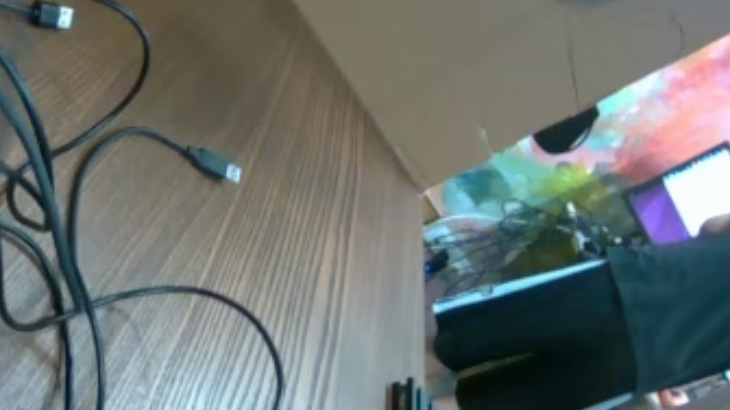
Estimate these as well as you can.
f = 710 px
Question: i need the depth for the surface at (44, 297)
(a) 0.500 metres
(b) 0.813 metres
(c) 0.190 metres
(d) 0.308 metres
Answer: (d) 0.308 metres

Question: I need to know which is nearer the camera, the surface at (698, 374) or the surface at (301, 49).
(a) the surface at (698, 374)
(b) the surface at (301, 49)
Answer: (b) the surface at (301, 49)

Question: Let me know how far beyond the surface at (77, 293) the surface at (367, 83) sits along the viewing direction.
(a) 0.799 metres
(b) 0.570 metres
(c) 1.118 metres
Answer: (b) 0.570 metres

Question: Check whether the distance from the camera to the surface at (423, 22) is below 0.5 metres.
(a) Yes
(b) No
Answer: (b) No

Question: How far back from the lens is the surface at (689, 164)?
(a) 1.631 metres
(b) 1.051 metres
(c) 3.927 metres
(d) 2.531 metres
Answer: (d) 2.531 metres

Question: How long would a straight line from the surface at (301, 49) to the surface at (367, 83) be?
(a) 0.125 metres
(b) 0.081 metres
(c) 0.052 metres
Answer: (a) 0.125 metres

